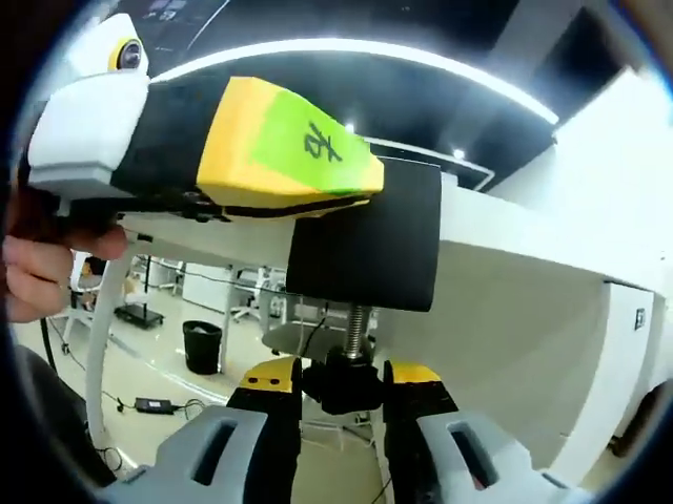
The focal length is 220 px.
The spot at [197, 357] and the screw knob near [347, 380] differ in depth, and the closer of them is the screw knob near [347, 380].
The spot at [318, 429] and the spot at [372, 197] differ in depth, and the closer of them is the spot at [372, 197].
The spot at [396, 419] and the spot at [469, 116] differ in depth, and the closer of them is the spot at [396, 419].
The spot at [360, 256] appears at a camera distance of 7 centimetres.
